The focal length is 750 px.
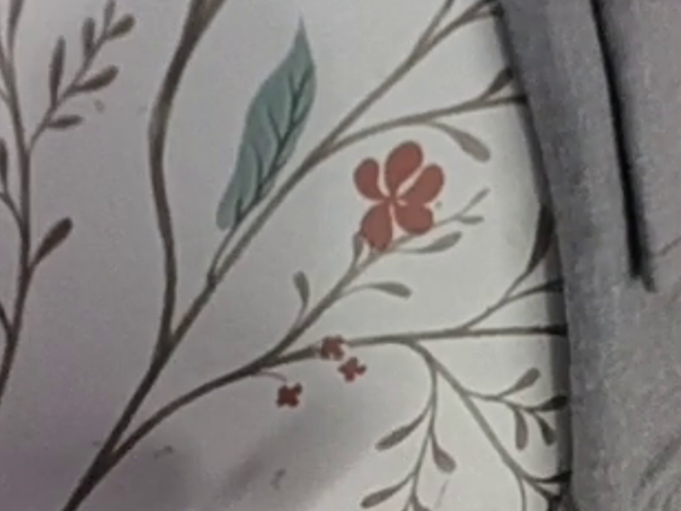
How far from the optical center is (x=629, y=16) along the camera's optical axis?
0.106 metres

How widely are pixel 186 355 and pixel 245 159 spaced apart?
0.094 ft

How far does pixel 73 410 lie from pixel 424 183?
0.199 feet

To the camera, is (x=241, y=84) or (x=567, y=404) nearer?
(x=241, y=84)

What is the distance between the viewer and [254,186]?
0.102 meters

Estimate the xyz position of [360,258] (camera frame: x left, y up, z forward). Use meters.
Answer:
(-0.003, 0.000, 0.110)

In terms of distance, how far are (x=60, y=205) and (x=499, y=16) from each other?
7.0cm

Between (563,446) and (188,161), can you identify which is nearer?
(188,161)

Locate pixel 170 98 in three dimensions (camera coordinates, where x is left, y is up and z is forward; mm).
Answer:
(22, 20, 95)

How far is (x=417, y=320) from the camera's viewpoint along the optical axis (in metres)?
0.116

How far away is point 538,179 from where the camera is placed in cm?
11.8

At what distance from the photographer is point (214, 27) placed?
0.312 ft

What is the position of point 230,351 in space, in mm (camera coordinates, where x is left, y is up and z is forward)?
(16, -14, 106)

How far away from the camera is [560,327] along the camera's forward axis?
0.416 feet

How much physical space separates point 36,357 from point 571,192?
8.1 cm

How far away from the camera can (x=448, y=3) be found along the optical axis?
0.106 m

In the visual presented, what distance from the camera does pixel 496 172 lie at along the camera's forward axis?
4.53 inches

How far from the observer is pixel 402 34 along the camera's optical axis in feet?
0.343

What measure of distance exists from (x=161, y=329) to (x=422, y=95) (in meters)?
0.050

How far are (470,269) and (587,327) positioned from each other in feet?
0.069

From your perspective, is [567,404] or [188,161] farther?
[567,404]
